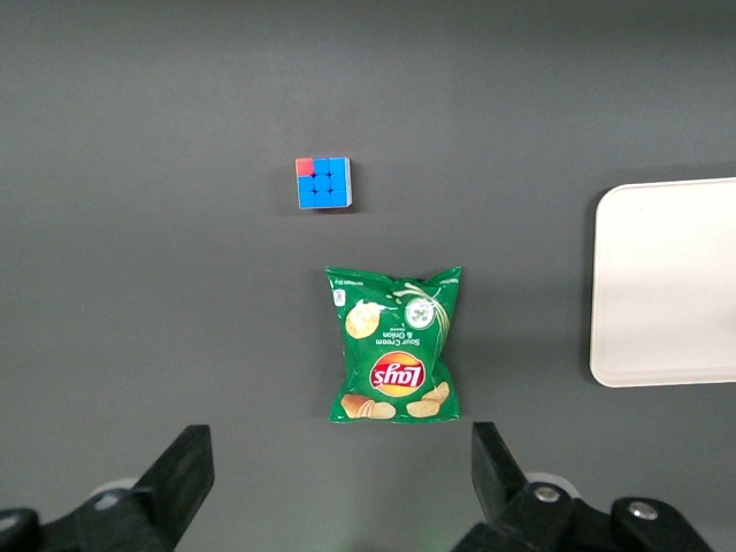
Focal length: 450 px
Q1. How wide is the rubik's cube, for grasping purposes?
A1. 59 millimetres.

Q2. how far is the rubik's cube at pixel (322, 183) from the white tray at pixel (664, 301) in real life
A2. 454 millimetres.

